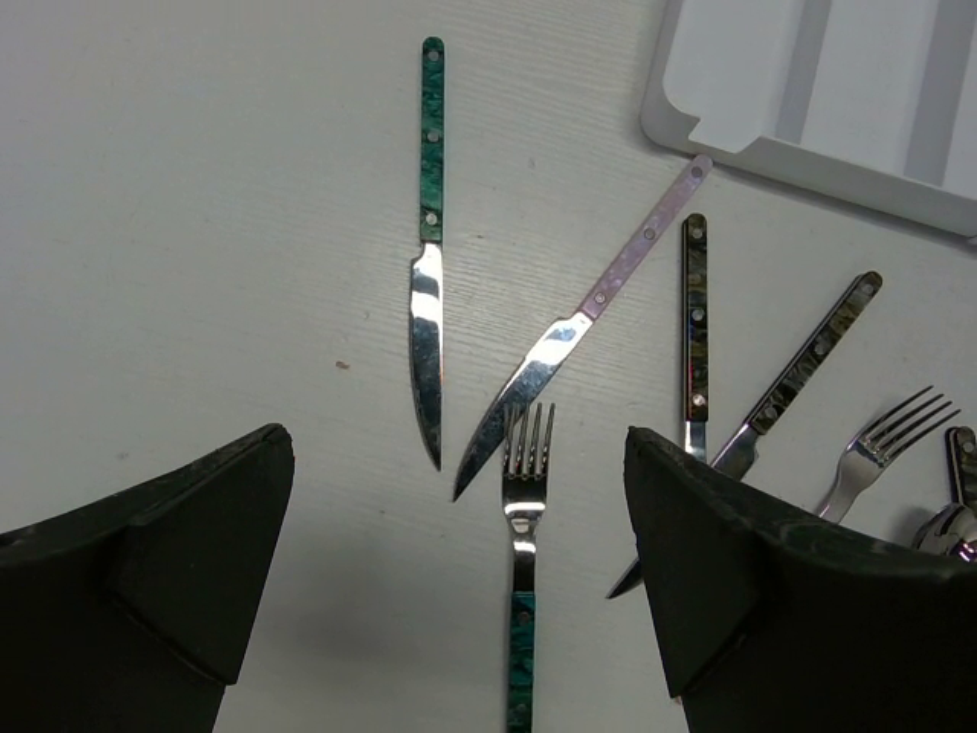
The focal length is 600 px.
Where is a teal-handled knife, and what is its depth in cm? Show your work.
Location: (425, 266)
Edges: (425, 446), (428, 38)
Size in pixels = √((428 - 425)² + (446 - 38)²) = 408 px
Physical size ≈ 22.3 cm
Depth = focal length × physical size / size in pixels = 600 × 22.3 / 408 = 32.8 cm
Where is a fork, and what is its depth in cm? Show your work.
Location: (883, 442)
Edges: (824, 500), (940, 394)
Size in pixels = √((940 - 824)² + (500 - 394)²) = 157 px
Physical size ≈ 9.0 cm
Depth = focal length × physical size / size in pixels = 600 × 9.0 / 157 = 34.4 cm
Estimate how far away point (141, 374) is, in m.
0.31
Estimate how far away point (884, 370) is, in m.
0.34
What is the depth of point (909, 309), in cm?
34.3
